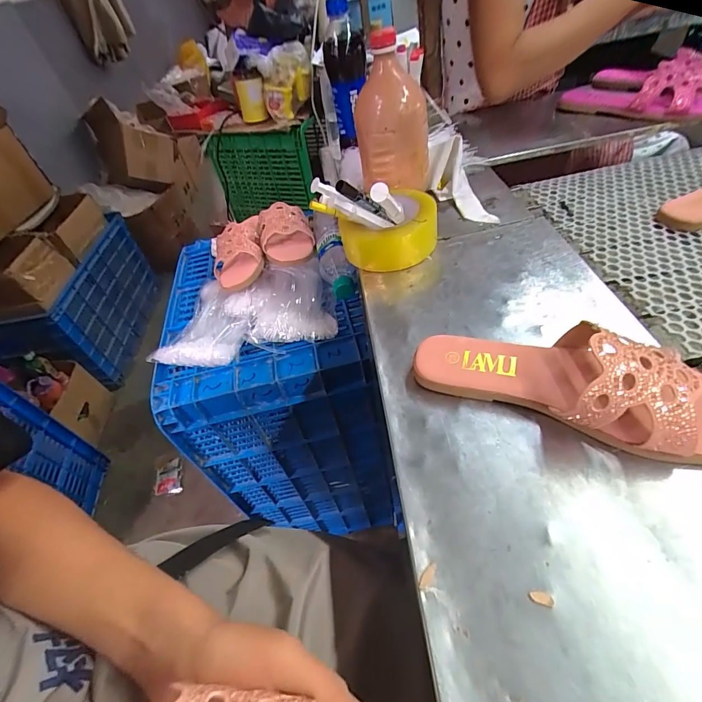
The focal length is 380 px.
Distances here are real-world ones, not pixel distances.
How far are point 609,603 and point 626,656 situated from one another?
2.5cm

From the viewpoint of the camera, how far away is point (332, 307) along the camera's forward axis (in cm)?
58.9

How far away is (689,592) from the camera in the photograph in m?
0.22

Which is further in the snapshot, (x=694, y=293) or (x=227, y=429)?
(x=227, y=429)

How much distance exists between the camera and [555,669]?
0.21m

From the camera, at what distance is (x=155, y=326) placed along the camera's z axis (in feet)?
6.71

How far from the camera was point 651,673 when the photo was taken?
0.657 ft

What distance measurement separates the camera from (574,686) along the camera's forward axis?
202 mm

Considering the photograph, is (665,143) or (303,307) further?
(665,143)

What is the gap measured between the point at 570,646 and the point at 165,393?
51.6 cm

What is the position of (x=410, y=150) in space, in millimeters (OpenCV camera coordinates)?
(76, -254, 484)

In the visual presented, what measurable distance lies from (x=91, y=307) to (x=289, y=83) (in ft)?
3.58

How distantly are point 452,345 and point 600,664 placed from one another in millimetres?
227

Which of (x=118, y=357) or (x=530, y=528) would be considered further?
(x=118, y=357)

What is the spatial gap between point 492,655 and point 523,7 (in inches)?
30.74

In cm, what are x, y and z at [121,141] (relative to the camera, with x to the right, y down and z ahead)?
(-112.8, -102.9, 186.6)

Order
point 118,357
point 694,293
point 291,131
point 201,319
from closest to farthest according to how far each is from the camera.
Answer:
point 694,293 < point 201,319 < point 291,131 < point 118,357

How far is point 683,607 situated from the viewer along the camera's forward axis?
21.6 cm

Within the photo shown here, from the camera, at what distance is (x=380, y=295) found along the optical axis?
1.492 ft

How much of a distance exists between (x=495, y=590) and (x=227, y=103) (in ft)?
5.35

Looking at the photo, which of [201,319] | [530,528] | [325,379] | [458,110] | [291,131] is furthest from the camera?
[291,131]

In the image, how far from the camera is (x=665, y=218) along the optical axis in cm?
48.3

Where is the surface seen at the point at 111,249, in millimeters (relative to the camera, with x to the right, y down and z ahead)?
(-1036, -440, 1646)
